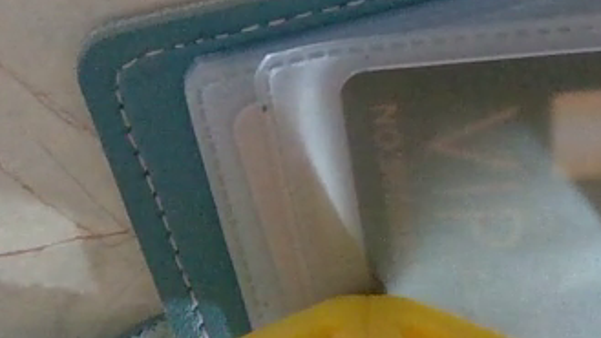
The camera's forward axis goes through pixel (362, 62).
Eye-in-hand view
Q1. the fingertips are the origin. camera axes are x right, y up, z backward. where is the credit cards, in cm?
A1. (2.4, 2.3, 1.0)

